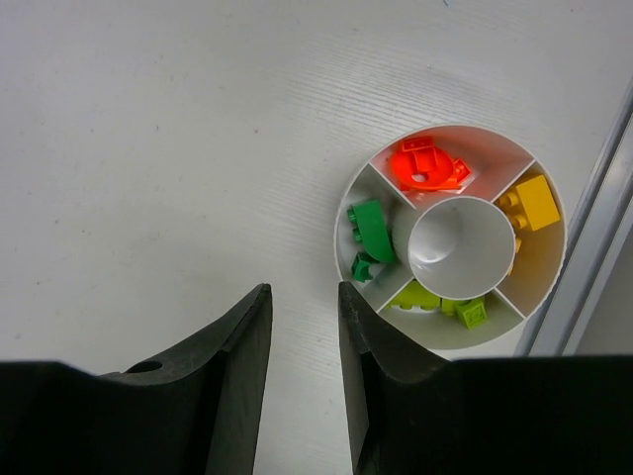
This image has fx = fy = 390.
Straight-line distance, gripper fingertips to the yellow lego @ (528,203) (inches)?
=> about 6.9 inches
